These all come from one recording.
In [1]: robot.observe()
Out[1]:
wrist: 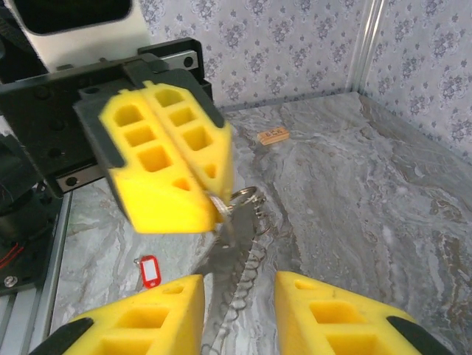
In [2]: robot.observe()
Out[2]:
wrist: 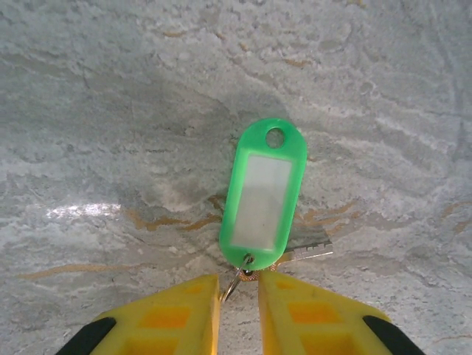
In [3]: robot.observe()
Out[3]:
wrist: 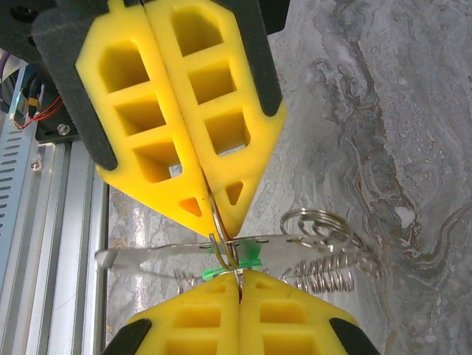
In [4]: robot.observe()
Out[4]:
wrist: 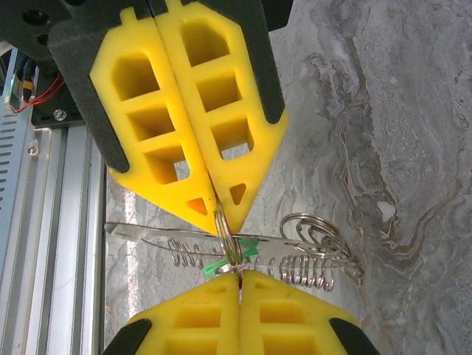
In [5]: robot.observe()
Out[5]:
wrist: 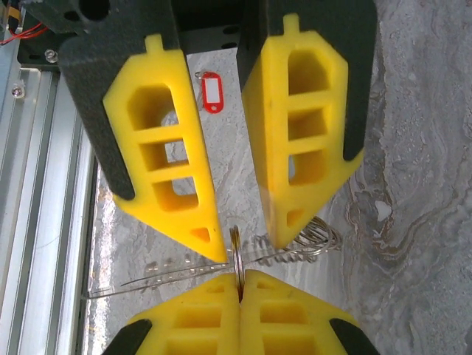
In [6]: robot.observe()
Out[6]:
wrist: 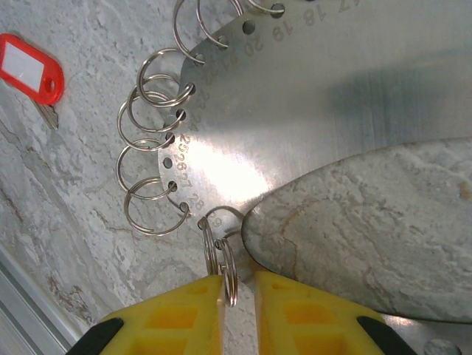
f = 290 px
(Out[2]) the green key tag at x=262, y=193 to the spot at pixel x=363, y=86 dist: 4.5 cm
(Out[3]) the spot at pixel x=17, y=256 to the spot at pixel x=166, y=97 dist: 30.5 cm
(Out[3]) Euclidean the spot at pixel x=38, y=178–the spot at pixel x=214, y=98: 32.3 cm
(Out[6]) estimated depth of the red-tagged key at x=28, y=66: 13.6 cm
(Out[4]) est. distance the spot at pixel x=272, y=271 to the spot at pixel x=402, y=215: 14.8 cm
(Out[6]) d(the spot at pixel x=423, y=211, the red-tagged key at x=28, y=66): 17.3 cm
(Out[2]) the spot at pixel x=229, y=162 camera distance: 8.9 cm
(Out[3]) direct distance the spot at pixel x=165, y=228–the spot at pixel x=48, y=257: 11.7 cm
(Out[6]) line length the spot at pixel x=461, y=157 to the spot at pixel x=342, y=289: 5.1 cm
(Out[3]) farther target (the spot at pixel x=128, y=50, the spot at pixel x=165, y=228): The spot at pixel x=165, y=228
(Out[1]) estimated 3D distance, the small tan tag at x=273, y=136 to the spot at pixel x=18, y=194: 44.4 cm
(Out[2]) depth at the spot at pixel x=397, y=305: 11.6 cm
